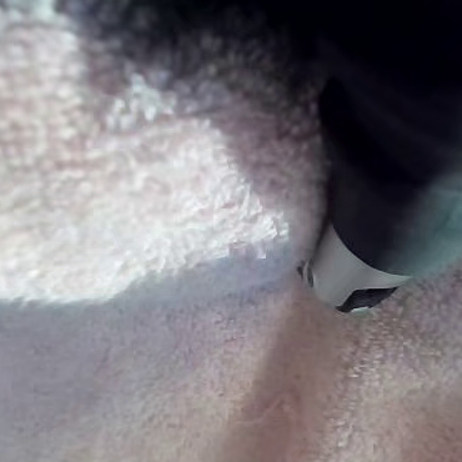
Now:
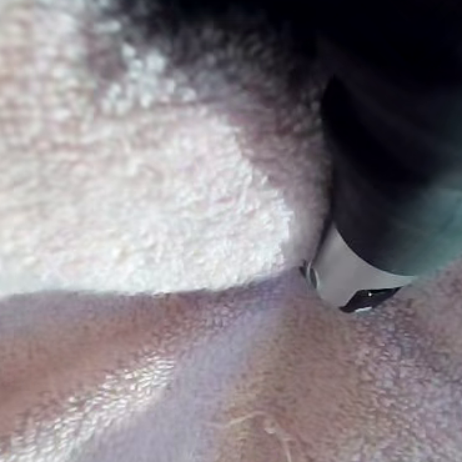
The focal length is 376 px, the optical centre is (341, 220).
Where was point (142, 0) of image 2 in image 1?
moved
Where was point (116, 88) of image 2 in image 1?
moved
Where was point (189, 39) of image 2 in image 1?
moved
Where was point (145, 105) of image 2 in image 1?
moved
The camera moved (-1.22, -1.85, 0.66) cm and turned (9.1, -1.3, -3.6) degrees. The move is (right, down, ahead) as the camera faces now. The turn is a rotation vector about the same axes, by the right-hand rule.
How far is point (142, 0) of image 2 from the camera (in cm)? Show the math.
Same point in image 1: it moved, so can't triangulate
Estimated depth ≈ 7.9 cm
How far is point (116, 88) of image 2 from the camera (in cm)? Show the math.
Same point in image 1: it moved, so can't triangulate
Estimated depth ≈ 8.0 cm
